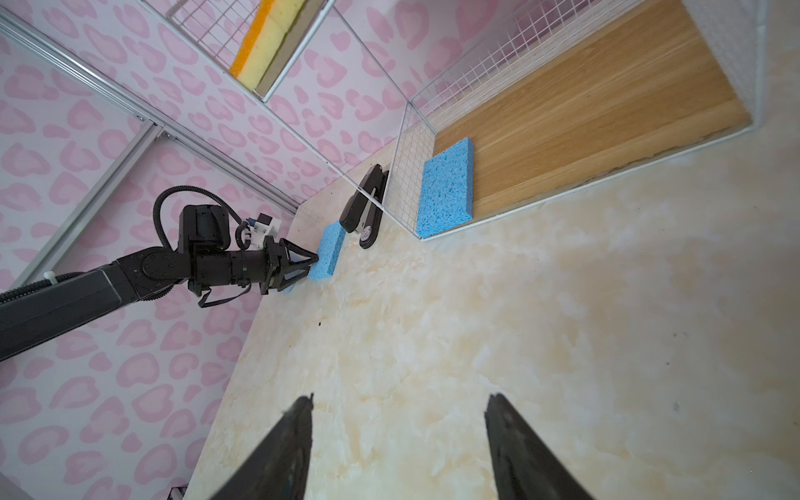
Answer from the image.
Horizontally, the black stapler at (x=365, y=221) is offset from the gripper to the left.
Ignoring sideways offset, the black stapler at (x=365, y=221) is ahead of the fingertips along the gripper's axis by 425 millimeters.
